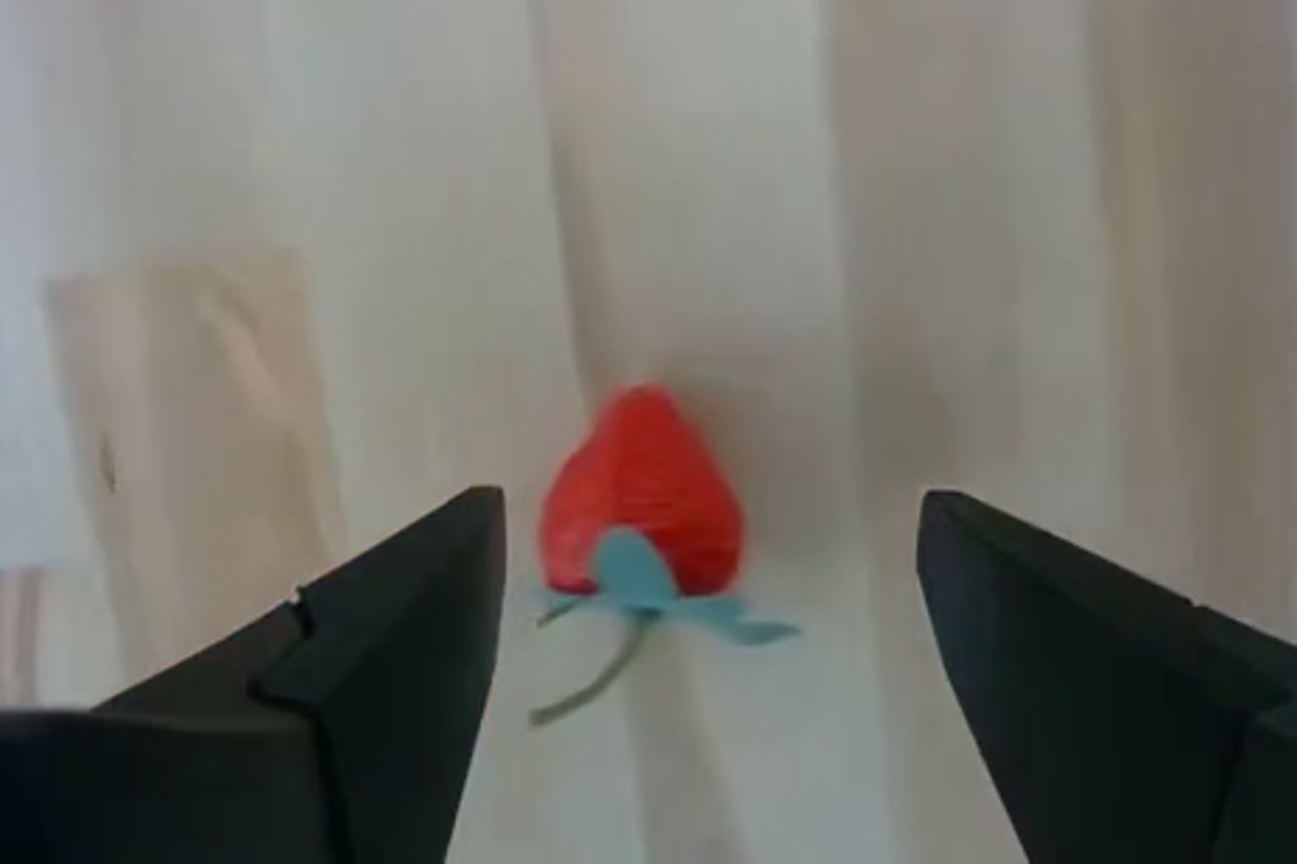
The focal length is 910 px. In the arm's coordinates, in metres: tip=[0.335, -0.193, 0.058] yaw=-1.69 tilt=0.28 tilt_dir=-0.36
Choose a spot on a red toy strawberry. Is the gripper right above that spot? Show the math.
Red toy strawberry: at (641, 487)
Spot straight below the gripper: (687, 479)
Error right in the picture ≈ -0.007 m
Error up in the picture ≈ -0.001 m
Picture right, in the arm's axes = (cos(yaw), sin(yaw)) = (cos(-1.69), sin(-1.69)) = (-0.119, -0.993)
Picture up, in the arm's axes = (-sin(yaw), cos(yaw)) = (0.993, -0.119)
Move = error right × picture right + error up × picture up = -0.007 × (-0.119, -0.993) + (-0.001) × (0.993, -0.119) = (0.000, 0.007) m
Goal = tip + move = (0.335, -0.193) + (0.000, 0.007) = (0.335, -0.186) m
Distance to move = √(0.000² + 0.007²) = 0.007 m
Lined up (within 0.02 m)? 0.007 < 0.02, so yes
